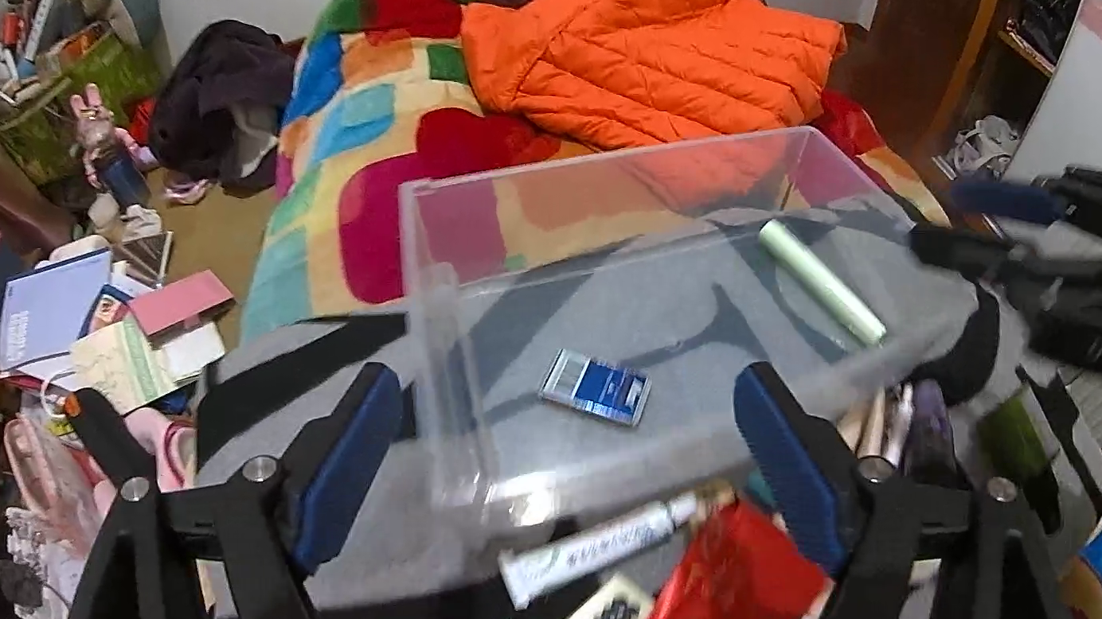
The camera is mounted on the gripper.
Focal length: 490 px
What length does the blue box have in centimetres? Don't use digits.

Five centimetres.

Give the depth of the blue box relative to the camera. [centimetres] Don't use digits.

Twenty-three centimetres.

